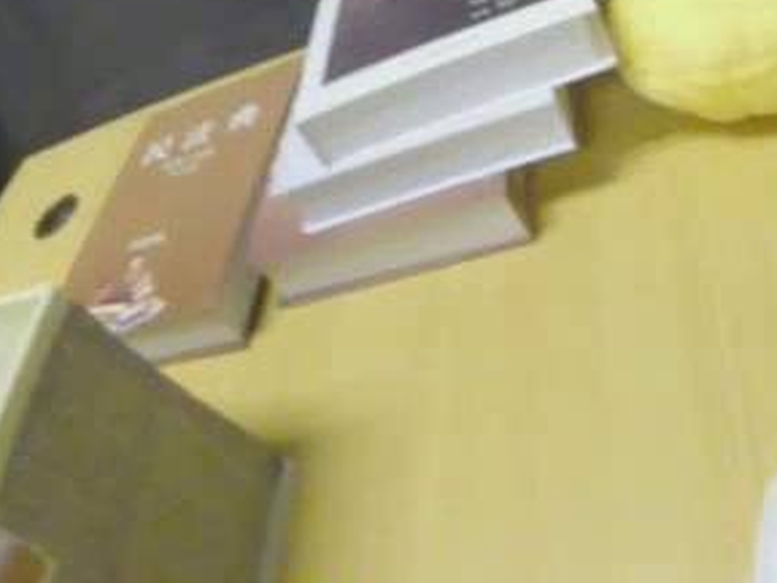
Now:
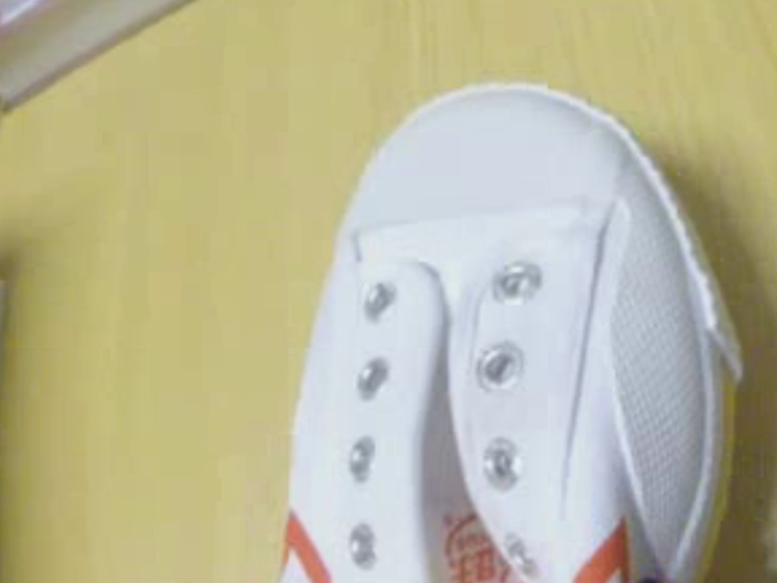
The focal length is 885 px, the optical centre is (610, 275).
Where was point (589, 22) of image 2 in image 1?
out of view
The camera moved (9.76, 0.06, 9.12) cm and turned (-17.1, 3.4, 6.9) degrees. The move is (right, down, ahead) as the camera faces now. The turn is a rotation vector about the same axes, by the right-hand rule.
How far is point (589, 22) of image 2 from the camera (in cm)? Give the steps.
Same point in image 1: out of view, so can't triangulate
Estimated depth: about 28.6 cm
